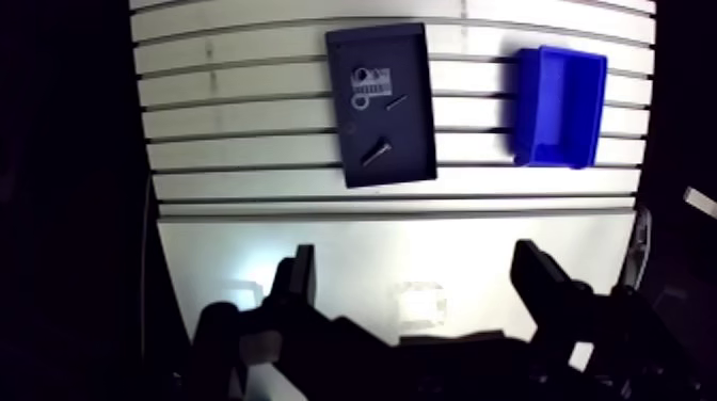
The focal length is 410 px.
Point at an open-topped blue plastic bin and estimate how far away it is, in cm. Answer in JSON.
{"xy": [561, 74], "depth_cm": 50.4}
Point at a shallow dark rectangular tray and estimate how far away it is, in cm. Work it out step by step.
Location: (371, 49)
Opposite edges: (336, 110), (431, 99)
Span in the image = √((431 − 336)² + (110 − 99)²) = 96 px
Actual span ≈ 12.7 cm
Distance = focal length × actual span / span in the image = 410 × 12.7 / 96 = 54.2 cm
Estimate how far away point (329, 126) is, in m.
0.553
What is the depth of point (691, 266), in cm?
166.5
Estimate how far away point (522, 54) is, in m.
0.490
